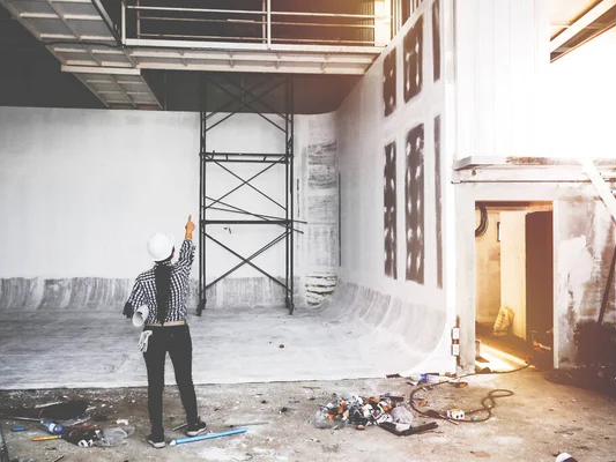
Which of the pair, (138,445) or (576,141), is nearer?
(138,445)

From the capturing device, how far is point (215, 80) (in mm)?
13284

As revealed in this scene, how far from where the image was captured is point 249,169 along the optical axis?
1305cm

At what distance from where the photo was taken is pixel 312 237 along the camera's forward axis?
13.1 metres

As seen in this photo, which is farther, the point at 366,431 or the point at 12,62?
the point at 12,62

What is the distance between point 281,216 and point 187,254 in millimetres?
8452

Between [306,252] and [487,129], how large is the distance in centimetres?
722

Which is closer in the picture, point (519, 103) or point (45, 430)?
point (45, 430)

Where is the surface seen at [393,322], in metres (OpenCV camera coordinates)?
(1.39, 1.50, 8.26)

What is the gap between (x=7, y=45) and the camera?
12.0 meters

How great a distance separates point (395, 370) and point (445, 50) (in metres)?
4.21

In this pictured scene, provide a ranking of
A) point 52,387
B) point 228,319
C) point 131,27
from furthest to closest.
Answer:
1. point 131,27
2. point 228,319
3. point 52,387

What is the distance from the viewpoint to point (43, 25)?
8.48 m

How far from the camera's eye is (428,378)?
6299 millimetres

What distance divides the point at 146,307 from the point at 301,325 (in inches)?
247

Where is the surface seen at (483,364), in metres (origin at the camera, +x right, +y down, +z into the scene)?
(2.40, 1.83, 6.95)

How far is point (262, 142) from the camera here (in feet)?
43.0

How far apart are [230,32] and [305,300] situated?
295 inches

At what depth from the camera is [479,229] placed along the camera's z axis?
27.2 ft

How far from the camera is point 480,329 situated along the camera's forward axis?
9473 millimetres

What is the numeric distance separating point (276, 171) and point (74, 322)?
5907 millimetres

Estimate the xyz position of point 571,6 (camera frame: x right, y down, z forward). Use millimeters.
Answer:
(4045, -3451, 7788)

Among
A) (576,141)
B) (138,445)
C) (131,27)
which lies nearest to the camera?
(138,445)
